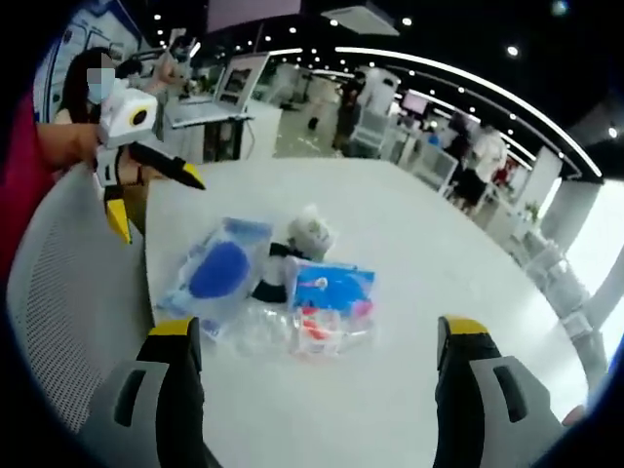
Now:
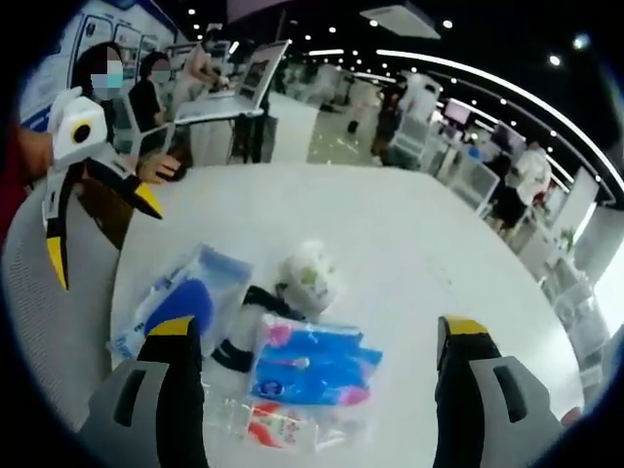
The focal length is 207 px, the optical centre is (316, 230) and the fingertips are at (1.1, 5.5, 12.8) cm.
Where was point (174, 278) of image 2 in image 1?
[206, 244]
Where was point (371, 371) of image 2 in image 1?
[370, 286]
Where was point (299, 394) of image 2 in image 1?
[326, 305]
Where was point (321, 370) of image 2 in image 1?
[336, 290]
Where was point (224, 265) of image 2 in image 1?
[250, 227]
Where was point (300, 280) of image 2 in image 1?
[308, 231]
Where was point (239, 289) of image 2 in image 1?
[265, 243]
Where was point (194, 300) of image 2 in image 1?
[229, 258]
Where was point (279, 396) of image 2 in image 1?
[313, 306]
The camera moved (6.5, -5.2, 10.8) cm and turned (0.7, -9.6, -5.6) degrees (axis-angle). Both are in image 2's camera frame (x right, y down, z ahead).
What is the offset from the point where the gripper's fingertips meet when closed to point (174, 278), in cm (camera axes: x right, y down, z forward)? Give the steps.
Same point in image 1: (206, 244)
Lens distortion: too large to triangulate
Depth ≈ 23.2 cm
Right of the camera ≈ -19.7 cm
Down from the camera ≈ 6.7 cm
From the fingertips = (right, down, depth) - fingertips = (-19.7, 6.7, 23.2) - (1.1, 5.5, 12.8) = (-20.8, 1.2, 10.4) cm
Between the fingers? no
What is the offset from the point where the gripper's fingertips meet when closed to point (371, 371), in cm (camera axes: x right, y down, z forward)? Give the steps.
Same point in image 1: (370, 286)
Lens distortion: too large to triangulate
Depth ≈ 18.4 cm
Right of the camera ≈ 6.2 cm
Down from the camera ≈ 15.6 cm
From the fingertips = (right, down, depth) - fingertips = (6.2, 15.6, 18.4) - (1.1, 5.5, 12.8) = (5.1, 10.1, 5.6) cm
Between the fingers? no
